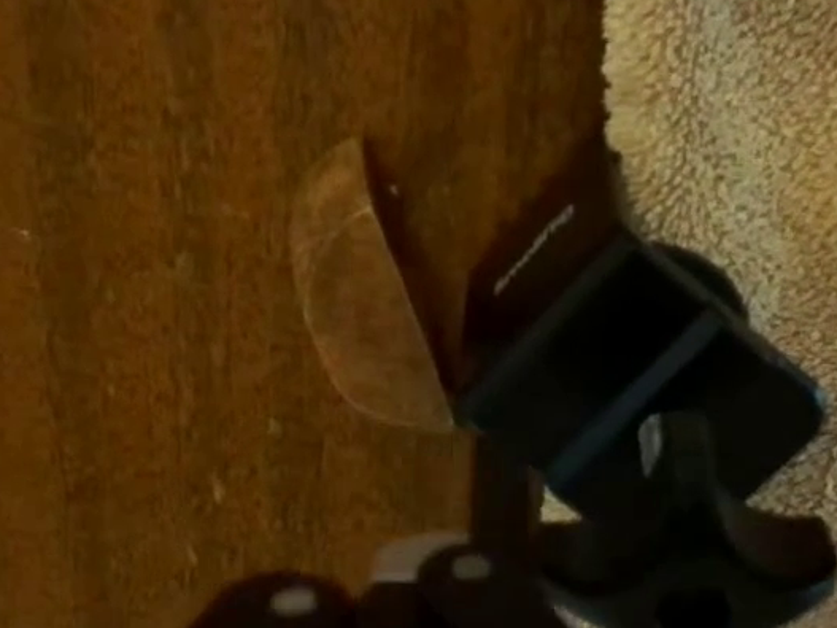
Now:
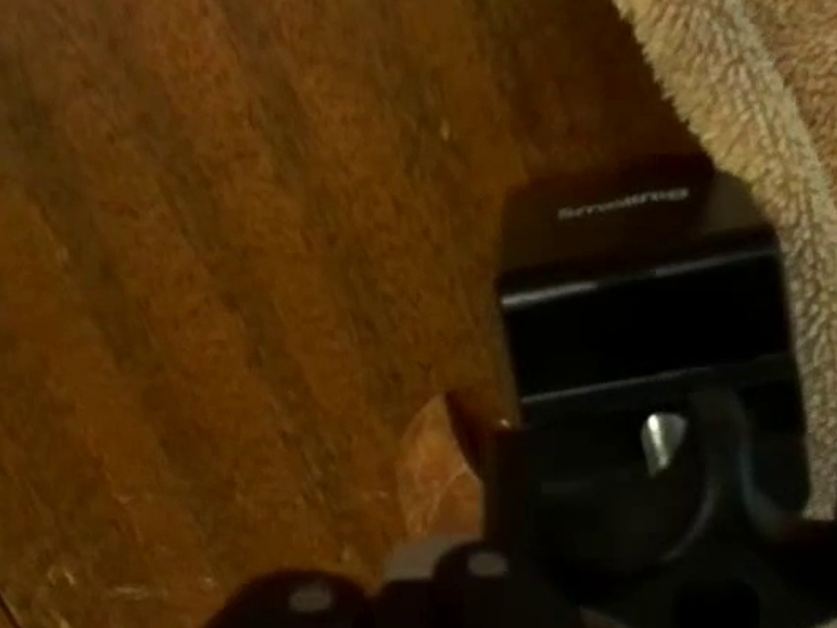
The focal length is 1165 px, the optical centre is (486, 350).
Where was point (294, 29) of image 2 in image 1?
out of view
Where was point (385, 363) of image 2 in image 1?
[300, 79]
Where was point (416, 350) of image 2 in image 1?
[337, 80]
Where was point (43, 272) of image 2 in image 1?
out of view
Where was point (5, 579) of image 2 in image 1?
out of view
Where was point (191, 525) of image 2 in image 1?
[28, 168]
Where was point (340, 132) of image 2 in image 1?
out of view
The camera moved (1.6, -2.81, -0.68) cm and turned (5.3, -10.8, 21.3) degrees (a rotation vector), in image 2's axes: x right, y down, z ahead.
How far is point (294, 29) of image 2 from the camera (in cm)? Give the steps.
Match in image 1: out of view, so can't triangulate
Estimated depth ≈ 23.8 cm
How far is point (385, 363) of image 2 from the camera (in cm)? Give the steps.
Match in image 1: (300, 79)
Lens distortion: small
With the camera's turn undone = (300, 79) rotated by (-5.3, 10.8, -21.3) degrees = (454, 235)
Shift in y = 235 - 363 = -128 px
Pixels from centre = 235 - 350 = -115 px
Depth = (focal length * move down - pixels from centre * move ahead) / shift = (1165 * (-2.81) - (-115) * (-0.68)) / (-128) = (-3273.65 - 78.2) / (-128) = -3351.85 / (-128) = 26.2 cm
